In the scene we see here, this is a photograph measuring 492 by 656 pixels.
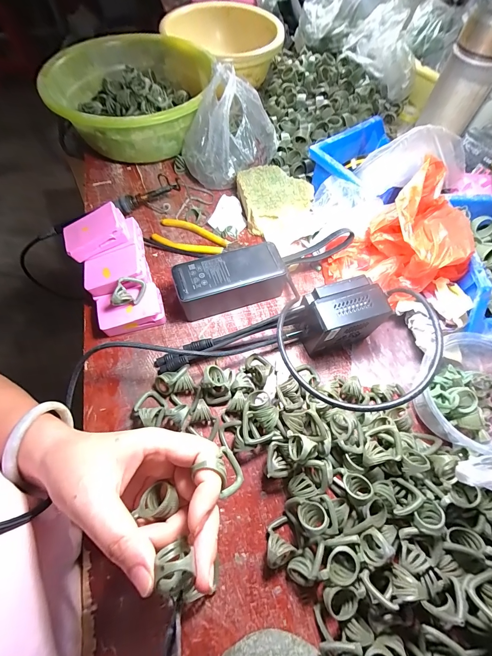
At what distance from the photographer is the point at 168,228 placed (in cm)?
43.5

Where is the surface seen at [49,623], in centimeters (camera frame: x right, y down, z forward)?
(-12.7, 19.0, 18.9)

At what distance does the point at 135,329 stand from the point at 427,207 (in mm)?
372

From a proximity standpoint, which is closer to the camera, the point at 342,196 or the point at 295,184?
the point at 342,196

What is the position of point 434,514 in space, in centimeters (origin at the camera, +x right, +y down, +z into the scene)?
(16.1, 15.9, 25.0)

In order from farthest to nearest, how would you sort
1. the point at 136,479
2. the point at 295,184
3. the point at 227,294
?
the point at 295,184
the point at 227,294
the point at 136,479

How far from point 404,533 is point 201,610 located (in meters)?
0.18

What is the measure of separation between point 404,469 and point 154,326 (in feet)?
0.98

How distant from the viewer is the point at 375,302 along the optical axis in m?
0.30

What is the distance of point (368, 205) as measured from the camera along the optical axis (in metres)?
0.38

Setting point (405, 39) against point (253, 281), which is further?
point (405, 39)

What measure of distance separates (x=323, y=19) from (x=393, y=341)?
27.50 inches

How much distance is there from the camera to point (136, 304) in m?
0.34

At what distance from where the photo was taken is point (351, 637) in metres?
0.22

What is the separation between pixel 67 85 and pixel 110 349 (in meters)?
0.47

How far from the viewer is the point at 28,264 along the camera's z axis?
131.8cm

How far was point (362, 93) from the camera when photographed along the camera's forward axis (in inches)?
21.08

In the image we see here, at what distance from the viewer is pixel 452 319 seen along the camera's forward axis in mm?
304

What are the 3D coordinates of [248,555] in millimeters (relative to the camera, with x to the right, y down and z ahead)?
(2, 200, 258)

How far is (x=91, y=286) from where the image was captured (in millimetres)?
341

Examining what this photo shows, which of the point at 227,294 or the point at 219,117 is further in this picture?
the point at 219,117

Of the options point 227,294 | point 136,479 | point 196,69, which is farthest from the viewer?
point 196,69

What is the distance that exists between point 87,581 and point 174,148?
1.840 ft
